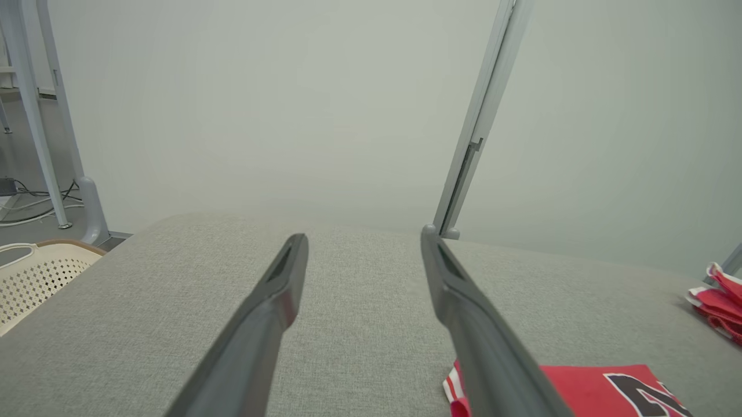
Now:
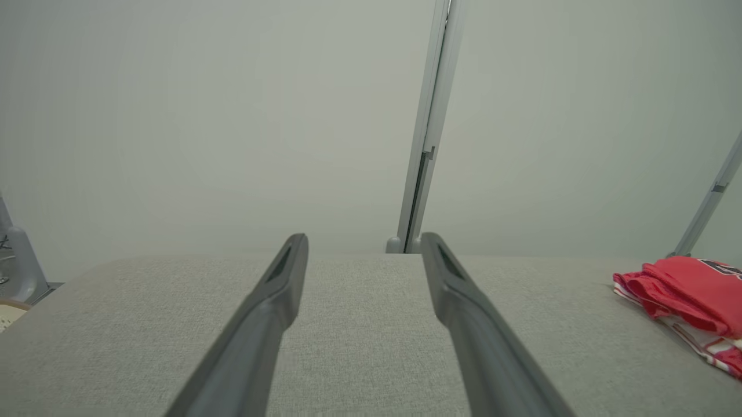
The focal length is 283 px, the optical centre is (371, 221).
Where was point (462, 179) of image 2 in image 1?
[505, 174]
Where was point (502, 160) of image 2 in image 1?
[549, 159]
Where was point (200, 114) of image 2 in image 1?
[264, 89]
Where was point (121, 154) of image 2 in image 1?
[190, 120]
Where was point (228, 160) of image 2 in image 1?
[284, 134]
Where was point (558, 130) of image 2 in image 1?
[611, 134]
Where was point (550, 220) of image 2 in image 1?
[590, 225]
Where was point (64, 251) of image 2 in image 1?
[130, 204]
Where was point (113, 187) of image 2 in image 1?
[180, 150]
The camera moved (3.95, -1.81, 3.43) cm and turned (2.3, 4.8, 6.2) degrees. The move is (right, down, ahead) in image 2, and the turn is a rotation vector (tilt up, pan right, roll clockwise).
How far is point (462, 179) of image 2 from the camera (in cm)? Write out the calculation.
Same point in image 1: (505, 174)
Lens distortion: small
Corrected for the turn = (505, 174) rotated by (-2.3, -4.8, -6.2) degrees = (471, 175)
Disparity in x = 471 - 462 = 9 px, too small to triangulate
Depth by eye ≈ 76.6 cm
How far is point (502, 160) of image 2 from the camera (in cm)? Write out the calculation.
Same point in image 1: (549, 159)
Lens distortion: small
Corrected for the turn = (549, 159) rotated by (-2.3, -4.8, -6.2) degrees = (510, 157)
Disparity in x = 510 - 502 = 8 px, too small to triangulate
Depth by eye ≈ 75.5 cm
